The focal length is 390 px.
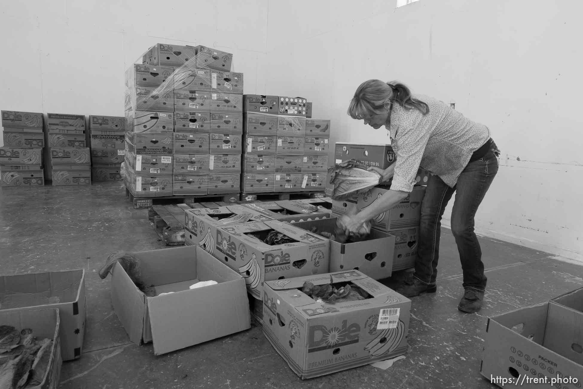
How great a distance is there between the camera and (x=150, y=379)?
1668mm

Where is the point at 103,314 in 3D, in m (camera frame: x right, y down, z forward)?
(-1.09, 0.69, 2.24)

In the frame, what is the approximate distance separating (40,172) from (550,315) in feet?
25.5

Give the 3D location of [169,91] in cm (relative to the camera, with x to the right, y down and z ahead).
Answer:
(-159, -135, 508)

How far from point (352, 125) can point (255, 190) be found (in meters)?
1.98

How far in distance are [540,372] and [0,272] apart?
330 cm

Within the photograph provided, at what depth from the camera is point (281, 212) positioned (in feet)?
11.6

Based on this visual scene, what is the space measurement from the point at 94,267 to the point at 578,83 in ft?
14.6

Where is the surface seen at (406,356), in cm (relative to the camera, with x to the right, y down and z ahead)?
(57, 81, 193)

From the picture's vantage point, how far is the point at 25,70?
7.13 meters

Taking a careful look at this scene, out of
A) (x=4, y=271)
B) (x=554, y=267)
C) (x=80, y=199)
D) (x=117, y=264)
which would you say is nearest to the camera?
(x=117, y=264)

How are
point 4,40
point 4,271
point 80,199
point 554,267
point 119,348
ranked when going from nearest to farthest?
point 119,348 < point 4,271 < point 554,267 < point 80,199 < point 4,40

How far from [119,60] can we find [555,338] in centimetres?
834

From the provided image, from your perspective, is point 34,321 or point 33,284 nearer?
point 34,321

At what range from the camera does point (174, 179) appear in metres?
5.29

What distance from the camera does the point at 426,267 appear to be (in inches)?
105

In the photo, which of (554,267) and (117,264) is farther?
(554,267)

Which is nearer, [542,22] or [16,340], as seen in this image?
[16,340]

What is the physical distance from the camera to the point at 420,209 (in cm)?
281

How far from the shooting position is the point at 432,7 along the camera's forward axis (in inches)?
191

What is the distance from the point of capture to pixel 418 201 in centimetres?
277

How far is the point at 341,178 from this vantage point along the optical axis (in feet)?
9.09

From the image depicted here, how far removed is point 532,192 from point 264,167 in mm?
3437
